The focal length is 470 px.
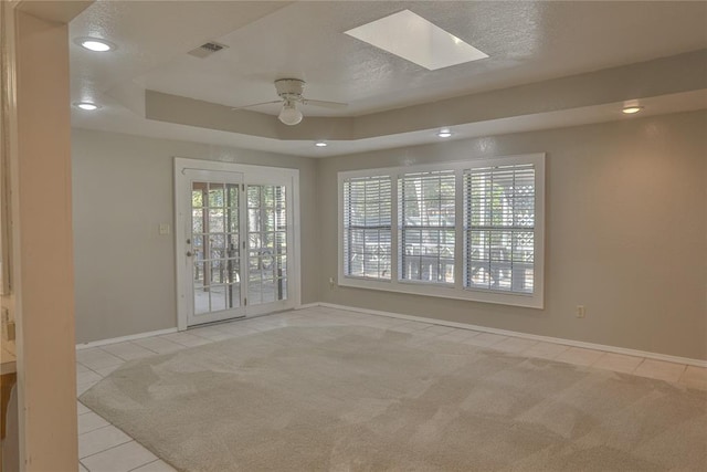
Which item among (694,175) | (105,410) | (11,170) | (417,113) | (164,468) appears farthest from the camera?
(417,113)

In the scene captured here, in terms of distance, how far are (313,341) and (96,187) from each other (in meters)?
2.75

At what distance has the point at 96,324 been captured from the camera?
190 inches

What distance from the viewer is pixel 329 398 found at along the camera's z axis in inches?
132

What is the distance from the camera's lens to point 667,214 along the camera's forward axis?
423 centimetres

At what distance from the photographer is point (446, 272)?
5672 millimetres

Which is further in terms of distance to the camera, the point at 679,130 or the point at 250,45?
the point at 679,130

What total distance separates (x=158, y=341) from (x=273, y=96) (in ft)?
9.37

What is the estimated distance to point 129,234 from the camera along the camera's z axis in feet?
16.6

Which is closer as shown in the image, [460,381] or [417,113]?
[460,381]

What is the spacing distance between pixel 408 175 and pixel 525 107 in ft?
6.63

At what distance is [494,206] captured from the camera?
5211 mm

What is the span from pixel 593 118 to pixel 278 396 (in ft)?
12.2

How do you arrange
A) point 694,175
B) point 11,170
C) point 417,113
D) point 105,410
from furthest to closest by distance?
point 417,113 > point 694,175 > point 105,410 > point 11,170

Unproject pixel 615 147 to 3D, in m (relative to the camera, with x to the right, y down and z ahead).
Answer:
(2.51, -0.85, 4.46)

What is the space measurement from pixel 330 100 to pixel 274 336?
2.61 m

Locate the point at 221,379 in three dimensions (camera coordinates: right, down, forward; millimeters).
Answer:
(-1063, 1156, 3746)

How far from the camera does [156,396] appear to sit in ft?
11.1

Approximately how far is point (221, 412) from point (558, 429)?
2.15 metres

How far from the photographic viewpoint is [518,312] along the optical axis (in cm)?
511

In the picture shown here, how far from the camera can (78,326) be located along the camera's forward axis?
4.68 metres

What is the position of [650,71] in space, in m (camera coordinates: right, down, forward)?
(2.28, -1.27, 3.58)
